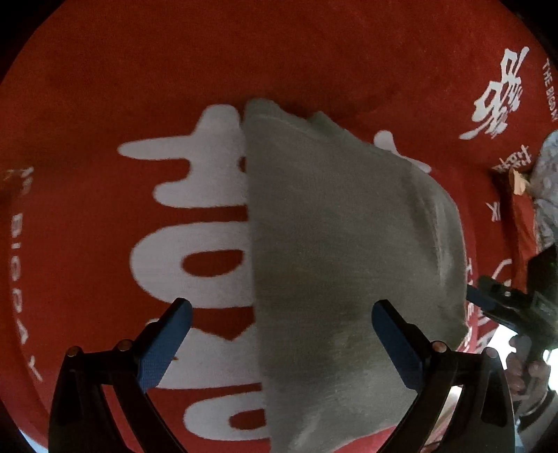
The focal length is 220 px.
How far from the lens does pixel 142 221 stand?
13.7 cm

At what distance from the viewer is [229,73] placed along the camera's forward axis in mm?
108

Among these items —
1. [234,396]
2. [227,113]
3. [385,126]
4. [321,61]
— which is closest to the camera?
[321,61]

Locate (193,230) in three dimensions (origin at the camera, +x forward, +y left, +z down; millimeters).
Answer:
(146, 63, -4)

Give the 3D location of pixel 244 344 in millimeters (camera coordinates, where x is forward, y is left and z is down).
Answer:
(136, 25, 76)

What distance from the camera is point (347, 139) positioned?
16.8 centimetres

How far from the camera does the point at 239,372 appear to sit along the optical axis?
13.0 centimetres

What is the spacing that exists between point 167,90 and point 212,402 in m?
0.23

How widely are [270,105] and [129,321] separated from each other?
20.0cm

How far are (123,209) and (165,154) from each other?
0.06 m

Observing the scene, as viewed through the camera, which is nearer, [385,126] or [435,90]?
[435,90]

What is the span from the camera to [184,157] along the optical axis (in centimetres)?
15.5

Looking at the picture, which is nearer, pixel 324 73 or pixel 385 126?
pixel 324 73

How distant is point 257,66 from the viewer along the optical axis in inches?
4.16

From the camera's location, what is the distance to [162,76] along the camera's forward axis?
0.09 metres

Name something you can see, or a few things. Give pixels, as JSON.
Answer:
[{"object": "red cloth", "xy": [105, 87]}, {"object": "small grey garment", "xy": [331, 244]}, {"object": "pale patterned fabric", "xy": [548, 174]}]

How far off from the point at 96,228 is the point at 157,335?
0.12 meters

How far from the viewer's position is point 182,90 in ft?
0.37
